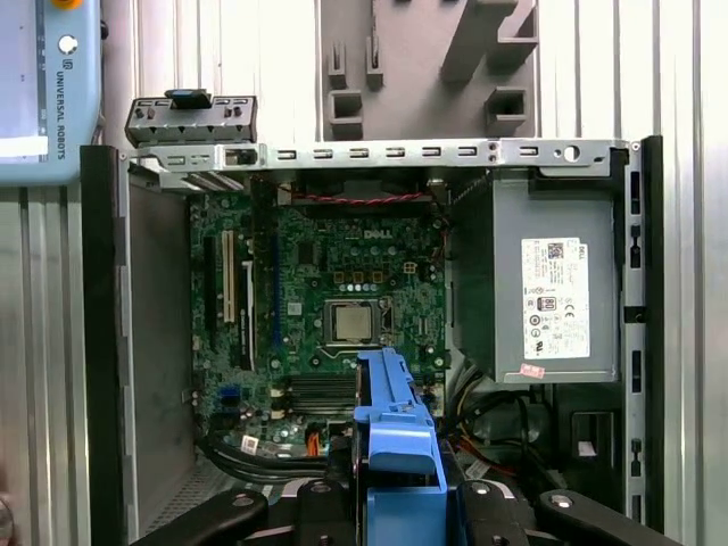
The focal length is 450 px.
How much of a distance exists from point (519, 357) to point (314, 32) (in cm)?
36.5

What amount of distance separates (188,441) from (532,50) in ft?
1.598

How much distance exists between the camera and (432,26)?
1.422 ft

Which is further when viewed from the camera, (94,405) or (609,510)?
(94,405)

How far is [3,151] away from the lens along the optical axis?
0.412m

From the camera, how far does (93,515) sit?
277 mm

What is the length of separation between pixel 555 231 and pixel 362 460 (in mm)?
219

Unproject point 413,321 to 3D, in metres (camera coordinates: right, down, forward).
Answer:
(0.047, 0.041, 0.431)

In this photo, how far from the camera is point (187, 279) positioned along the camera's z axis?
42.5cm

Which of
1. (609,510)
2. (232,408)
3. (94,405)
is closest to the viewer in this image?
(609,510)

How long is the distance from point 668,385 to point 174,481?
18.92 inches

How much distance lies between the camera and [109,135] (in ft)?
1.459

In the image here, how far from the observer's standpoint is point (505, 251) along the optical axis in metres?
0.289

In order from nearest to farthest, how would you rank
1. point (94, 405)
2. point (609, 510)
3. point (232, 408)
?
point (609, 510), point (94, 405), point (232, 408)

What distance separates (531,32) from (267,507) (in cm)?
44.2

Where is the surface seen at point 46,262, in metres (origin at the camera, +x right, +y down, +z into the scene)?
(-0.322, -0.017, 0.450)

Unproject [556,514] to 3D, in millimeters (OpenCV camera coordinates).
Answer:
(43, 53, 100)

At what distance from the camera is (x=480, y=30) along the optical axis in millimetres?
340

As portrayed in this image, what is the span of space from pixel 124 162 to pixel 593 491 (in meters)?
0.401

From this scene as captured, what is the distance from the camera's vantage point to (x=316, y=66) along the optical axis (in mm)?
444

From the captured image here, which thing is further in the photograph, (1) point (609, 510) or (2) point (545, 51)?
(2) point (545, 51)

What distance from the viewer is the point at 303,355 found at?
43.0 cm
